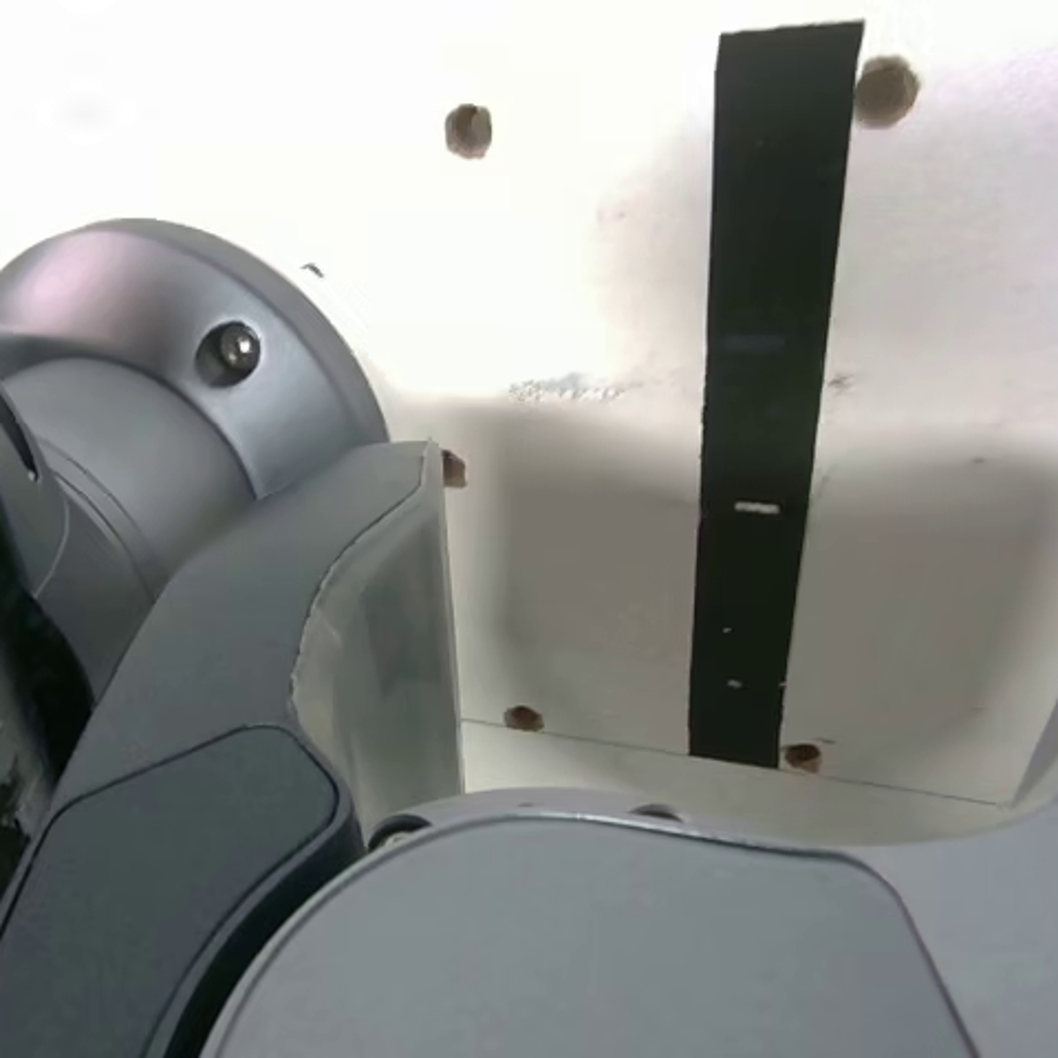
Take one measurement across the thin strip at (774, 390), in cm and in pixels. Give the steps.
Real size ≈ 2.0 cm
Edges: (707, 383), (821, 395)
Size in pixels = sqrt((821 - 707)^2 + (395 - 383)^2) = 115 px
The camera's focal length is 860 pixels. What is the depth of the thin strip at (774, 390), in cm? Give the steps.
Depth = focal length * real size / size in pixels = 860 * 2.0 / 115 = 15.0 cm
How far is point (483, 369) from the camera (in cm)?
16.9
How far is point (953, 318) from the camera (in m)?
0.138
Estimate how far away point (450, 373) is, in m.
0.172
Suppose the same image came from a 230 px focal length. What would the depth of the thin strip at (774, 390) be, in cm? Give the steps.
Depth = focal length * real size / size in pixels = 230 * 2.0 / 115 = 4.0 cm
